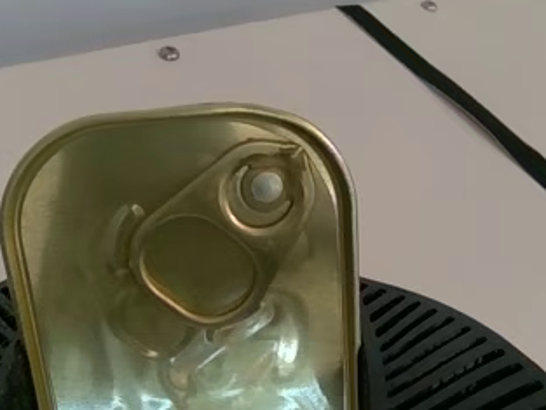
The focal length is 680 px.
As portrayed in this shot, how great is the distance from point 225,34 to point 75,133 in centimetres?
41.1

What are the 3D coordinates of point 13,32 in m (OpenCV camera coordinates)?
(-0.170, -0.112, 0.451)

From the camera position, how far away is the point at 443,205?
16.52 inches

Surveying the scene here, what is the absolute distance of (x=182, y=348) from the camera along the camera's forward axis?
107mm

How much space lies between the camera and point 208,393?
10.8cm

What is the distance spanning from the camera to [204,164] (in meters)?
0.105

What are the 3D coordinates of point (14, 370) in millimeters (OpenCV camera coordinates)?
(-40, 25, 101)

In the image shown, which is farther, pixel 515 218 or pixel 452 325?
pixel 515 218

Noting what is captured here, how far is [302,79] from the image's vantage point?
47.9 centimetres

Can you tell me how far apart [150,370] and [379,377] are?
0.036m

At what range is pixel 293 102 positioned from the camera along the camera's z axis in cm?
45.8

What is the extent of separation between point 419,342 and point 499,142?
1.312 feet

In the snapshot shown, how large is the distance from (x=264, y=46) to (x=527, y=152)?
0.651 feet

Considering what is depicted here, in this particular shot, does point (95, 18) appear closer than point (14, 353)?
No

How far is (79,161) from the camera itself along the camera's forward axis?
0.102 meters

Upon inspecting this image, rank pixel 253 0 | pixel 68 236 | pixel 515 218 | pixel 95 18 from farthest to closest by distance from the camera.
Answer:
pixel 253 0 > pixel 95 18 > pixel 515 218 > pixel 68 236

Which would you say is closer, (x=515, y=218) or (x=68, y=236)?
(x=68, y=236)

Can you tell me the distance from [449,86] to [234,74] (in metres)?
0.165

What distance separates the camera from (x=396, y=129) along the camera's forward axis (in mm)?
464

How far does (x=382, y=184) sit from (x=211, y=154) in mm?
325

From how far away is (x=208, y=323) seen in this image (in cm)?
10.7

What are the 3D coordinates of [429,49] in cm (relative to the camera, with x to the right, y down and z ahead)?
(12.2, -12.0, 54.9)

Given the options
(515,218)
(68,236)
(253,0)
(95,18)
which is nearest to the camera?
(68,236)
